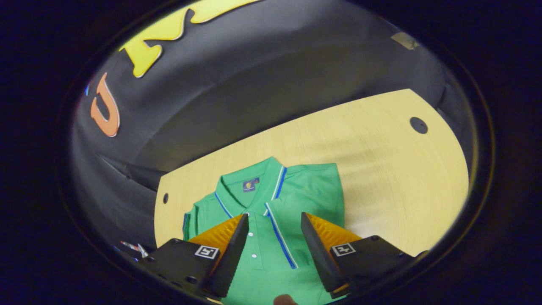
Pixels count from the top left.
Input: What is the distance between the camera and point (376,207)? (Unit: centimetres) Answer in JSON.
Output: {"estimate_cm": 14.8}
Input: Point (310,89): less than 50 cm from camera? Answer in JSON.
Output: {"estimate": true}
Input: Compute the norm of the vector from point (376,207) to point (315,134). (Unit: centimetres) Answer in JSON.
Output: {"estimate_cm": 20.8}
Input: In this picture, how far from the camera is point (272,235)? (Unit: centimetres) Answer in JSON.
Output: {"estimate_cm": 19.2}
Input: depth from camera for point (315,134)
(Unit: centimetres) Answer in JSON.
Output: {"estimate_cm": 28.1}
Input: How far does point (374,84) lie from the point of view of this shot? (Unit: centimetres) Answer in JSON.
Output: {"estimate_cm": 21.9}
